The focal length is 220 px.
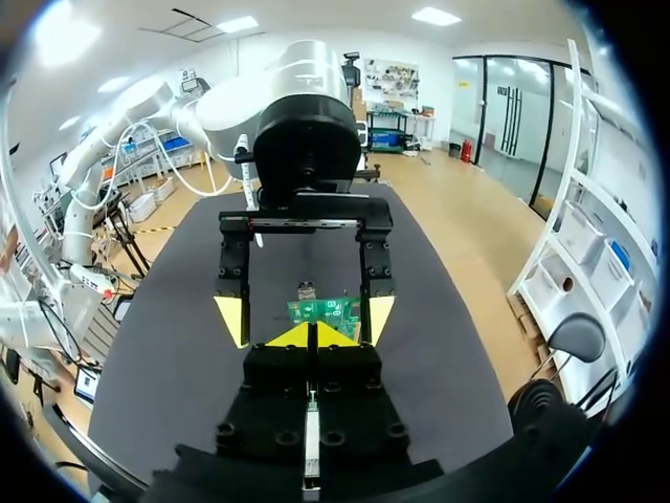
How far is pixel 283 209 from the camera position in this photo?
6.69 inches

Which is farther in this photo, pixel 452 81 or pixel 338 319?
pixel 452 81

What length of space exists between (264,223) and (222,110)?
184 mm

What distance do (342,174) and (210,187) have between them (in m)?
3.071

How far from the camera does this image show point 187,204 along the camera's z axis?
242.3 cm

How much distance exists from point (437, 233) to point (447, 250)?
0.231 metres

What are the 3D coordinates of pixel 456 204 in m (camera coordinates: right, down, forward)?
(1.482, -0.435, 2.065)

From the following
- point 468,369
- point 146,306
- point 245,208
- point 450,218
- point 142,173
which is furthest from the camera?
point 142,173

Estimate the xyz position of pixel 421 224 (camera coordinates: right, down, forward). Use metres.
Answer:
(0.875, -0.174, 1.794)

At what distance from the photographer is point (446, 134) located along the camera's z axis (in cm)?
375.2

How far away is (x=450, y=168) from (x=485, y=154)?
1.079 metres

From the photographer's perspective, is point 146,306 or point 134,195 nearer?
point 146,306

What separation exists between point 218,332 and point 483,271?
5.565ft

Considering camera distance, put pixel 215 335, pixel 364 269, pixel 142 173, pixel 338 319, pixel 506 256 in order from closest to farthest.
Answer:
1. pixel 364 269
2. pixel 338 319
3. pixel 215 335
4. pixel 506 256
5. pixel 142 173

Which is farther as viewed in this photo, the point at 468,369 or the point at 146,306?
the point at 146,306

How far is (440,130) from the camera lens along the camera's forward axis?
368.9 cm

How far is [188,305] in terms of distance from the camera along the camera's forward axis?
35.4 cm

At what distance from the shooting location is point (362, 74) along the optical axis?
2.988 meters

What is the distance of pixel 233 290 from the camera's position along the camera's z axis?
0.142 m

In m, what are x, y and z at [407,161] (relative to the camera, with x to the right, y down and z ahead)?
(1.351, -1.294, 3.105)

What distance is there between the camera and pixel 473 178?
2697 mm

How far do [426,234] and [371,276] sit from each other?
1.757 metres

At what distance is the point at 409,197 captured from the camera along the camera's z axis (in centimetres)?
218.6
